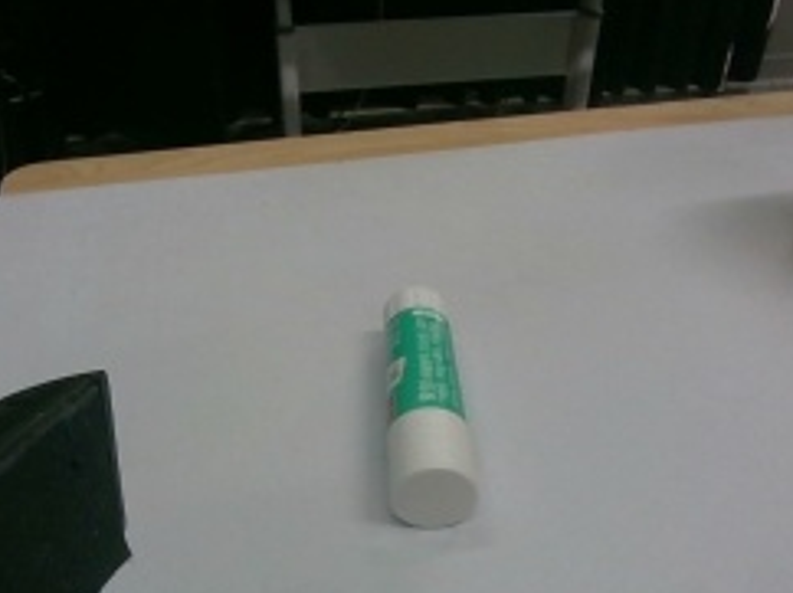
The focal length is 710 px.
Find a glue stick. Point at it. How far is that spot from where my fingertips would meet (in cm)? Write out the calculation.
Where the fingertips would meet: at (460, 421), depth ≈ 11.4 cm
Glue stick: at (430, 453), depth ≈ 20.3 cm
Forward = object depth − fingertip depth = 20.3 − 11.4 = 8.9 cm
Right of the fingertips ≈ -0.1 cm
Down from the fingertips ≈ 1.5 cm
Straight-line distance = √(forward² + right² + down²) = √(8.9² + (-0.1)² + 1.5²) = 9.0 cm
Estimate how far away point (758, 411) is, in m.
0.257
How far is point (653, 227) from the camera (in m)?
0.369
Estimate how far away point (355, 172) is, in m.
0.417
